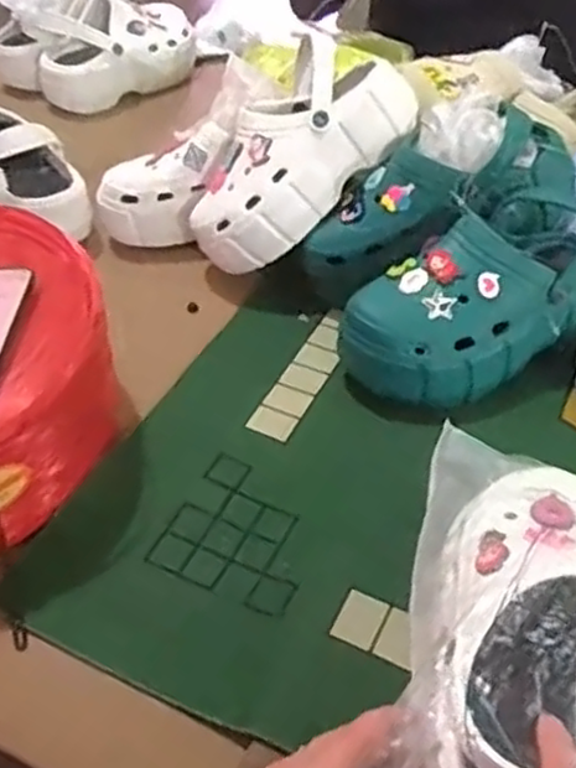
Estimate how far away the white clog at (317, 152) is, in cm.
82.8
